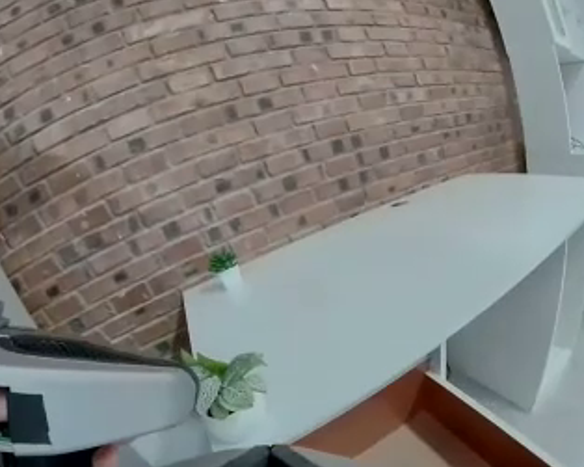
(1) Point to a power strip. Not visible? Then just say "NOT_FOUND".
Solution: NOT_FOUND
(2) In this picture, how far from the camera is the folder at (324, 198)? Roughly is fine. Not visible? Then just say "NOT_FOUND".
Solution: NOT_FOUND
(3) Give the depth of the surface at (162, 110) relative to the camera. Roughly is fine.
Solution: 0.71 metres
